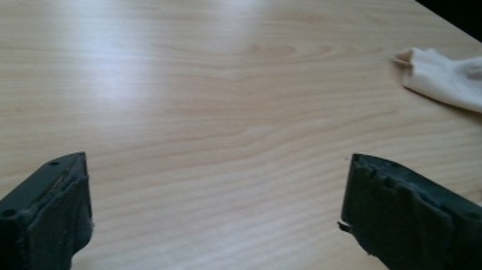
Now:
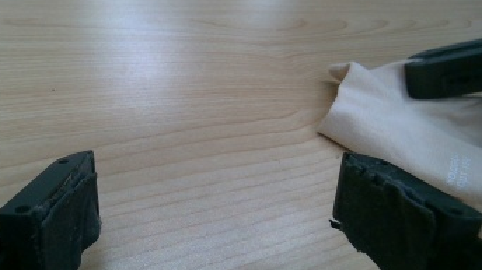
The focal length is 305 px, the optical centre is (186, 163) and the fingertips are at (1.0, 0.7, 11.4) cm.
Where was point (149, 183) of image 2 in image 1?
[110, 196]
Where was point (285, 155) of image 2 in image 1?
[234, 169]
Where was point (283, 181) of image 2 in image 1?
[232, 192]
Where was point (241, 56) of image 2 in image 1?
[197, 79]
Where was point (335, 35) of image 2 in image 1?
[284, 60]
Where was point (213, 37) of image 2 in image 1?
[172, 60]
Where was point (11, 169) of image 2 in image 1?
out of view
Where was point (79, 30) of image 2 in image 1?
[45, 53]
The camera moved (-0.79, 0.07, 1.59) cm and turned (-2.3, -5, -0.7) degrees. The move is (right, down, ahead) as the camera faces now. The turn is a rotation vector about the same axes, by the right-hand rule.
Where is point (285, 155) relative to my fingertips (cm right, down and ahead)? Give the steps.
In image 1: (234, 169)
Lens distortion: small
Corrected for the turn = (234, 169) rotated by (2.3, 5, 0.7) degrees = (262, 158)
Shift in x = 262 - 285 = -23 px
Pixels from centre = 262 - 186 = 76 px
Depth = (focal length · move right - pixels from centre · move ahead) / shift = (305 · (-0.79) - 76 · 1.59) / (-23) = (-240.95 - 120.84) / (-23) = -361.79 / (-23) = 15.7 cm
Right of the camera = (x - centre x) · depth / focal length = (285 - 186) · 15.7 / 305 = 5.1 cm
Down from the camera = (y - centre y) · depth / focal length = (155 - 163) · 15.7 / 305 = -0.4 cm
Offset = (right, down, depth) - fingertips = (5.1, -0.4, 15.7) - (1.0, 0.7, 11.4) = (4.1, -1.1, 4.3) cm
If I closed now, would that point be between the fingertips? no
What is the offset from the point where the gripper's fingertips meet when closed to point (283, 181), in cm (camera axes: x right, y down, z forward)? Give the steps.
In image 1: (232, 192)
Lens distortion: small
Corrected for the turn = (232, 192) rotated by (2.3, 5, 0.7) degrees = (259, 181)
Shift in x = 259 - 283 = -24 px
Pixels from centre = 259 - 186 = 73 px
Depth = (focal length · move right - pixels from centre · move ahead) / shift = (305 · (-0.79) - 73 · 1.59) / (-24) = (-240.95 - 116.07) / (-24) = -357.02 / (-24) = 14.9 cm
Right of the camera = (x - centre x) · depth / focal length = (283 - 186) · 14.9 / 305 = 4.7 cm
Down from the camera = (y - centre y) · depth / focal length = (181 - 163) · 14.9 / 305 = 0.9 cm
Offset = (right, down, depth) - fingertips = (4.7, 0.9, 14.9) - (1.0, 0.7, 11.4) = (3.7, 0.2, 3.5) cm
If I closed now, would that point be between the fingertips? no
